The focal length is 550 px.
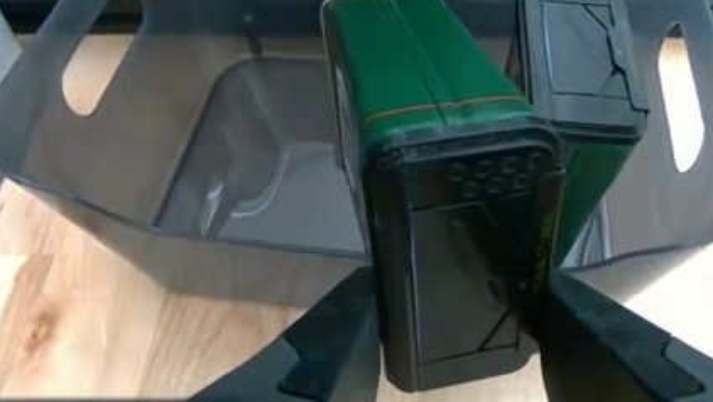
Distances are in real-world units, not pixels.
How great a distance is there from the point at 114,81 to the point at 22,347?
9.8 centimetres

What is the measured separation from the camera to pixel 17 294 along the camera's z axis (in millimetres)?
213

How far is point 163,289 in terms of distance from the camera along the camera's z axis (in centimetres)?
20.9

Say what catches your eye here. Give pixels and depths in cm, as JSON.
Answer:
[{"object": "dark green tin", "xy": [429, 92], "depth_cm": 8.4}, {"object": "dark grey tray", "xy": [85, 210], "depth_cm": 14.9}]

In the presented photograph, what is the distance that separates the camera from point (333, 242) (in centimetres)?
21.3

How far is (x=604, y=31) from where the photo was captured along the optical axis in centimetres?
14.5

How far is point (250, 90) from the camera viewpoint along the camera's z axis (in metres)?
0.258

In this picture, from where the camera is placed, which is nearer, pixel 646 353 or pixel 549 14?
pixel 646 353

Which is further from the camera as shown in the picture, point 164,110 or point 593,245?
point 164,110

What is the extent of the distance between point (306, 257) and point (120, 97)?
9.8 cm

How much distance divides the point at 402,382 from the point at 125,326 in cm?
13.6

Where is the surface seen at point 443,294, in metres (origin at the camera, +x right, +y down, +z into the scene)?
(0.014, 0.015, 0.089)

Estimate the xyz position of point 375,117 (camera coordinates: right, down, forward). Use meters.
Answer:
(0.003, -0.012, 0.081)

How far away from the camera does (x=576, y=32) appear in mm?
145

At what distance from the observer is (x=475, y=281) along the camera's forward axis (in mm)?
88

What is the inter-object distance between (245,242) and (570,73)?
0.098 meters

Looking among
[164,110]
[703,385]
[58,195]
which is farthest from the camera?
[164,110]

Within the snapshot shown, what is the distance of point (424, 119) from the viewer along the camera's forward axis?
7.9 centimetres
